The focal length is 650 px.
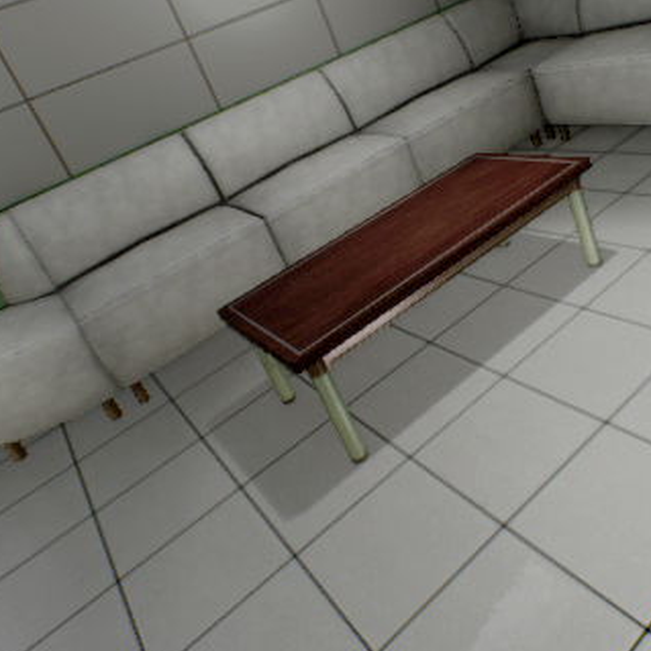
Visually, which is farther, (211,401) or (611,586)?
(211,401)

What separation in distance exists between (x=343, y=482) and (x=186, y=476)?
79 cm

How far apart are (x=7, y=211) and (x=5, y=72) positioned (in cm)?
78

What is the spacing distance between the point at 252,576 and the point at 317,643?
0.40 metres

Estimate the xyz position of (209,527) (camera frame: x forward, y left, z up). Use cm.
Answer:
(266, 40, -71)

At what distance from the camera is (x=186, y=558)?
257 cm

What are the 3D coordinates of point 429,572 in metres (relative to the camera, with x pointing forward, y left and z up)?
(2.04, -0.32, -0.70)

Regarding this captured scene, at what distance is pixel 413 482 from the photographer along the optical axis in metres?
2.37

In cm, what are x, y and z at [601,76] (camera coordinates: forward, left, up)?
(380, -177, 159)

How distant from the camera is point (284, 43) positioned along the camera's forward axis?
4.36m

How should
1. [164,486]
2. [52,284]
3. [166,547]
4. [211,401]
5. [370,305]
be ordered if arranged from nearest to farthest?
[370,305], [166,547], [164,486], [211,401], [52,284]

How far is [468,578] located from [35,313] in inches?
104

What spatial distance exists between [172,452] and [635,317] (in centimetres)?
211

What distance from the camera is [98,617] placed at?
253 centimetres

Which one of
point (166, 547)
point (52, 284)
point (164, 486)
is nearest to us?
point (166, 547)

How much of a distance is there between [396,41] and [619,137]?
5.81ft

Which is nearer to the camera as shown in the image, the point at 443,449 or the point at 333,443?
the point at 443,449

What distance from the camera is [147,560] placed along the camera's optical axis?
2.66 m

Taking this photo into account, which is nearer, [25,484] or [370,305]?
[370,305]

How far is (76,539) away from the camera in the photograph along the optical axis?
2.96m

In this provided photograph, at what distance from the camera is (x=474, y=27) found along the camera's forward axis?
4.77 m

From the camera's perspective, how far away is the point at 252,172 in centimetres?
422

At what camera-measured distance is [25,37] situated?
3715mm
